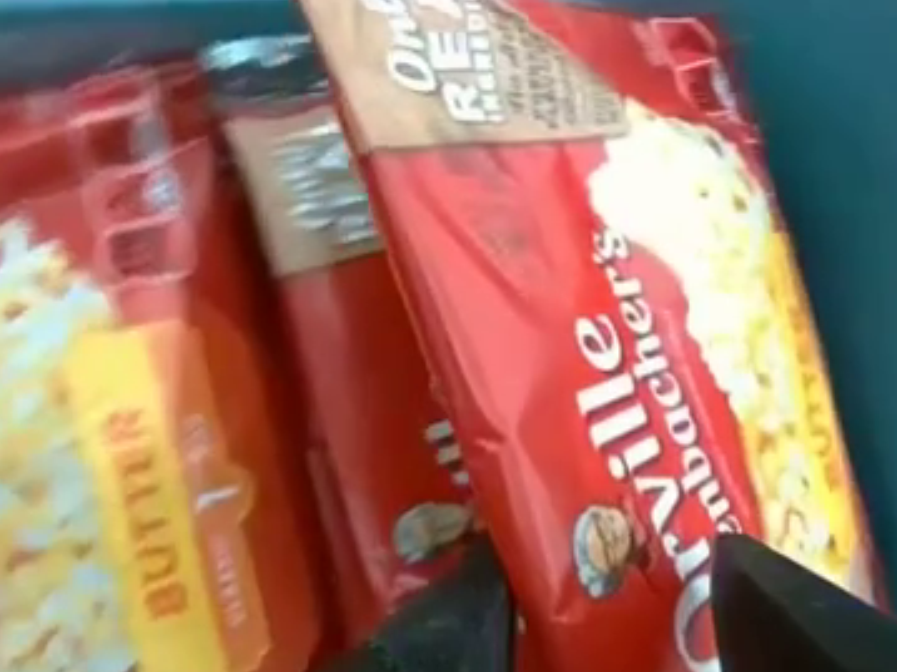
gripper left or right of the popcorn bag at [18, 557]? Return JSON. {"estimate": "right"}
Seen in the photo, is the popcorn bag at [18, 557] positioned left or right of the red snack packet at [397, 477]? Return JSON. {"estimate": "left"}
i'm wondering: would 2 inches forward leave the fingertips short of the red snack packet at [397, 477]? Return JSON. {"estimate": false}
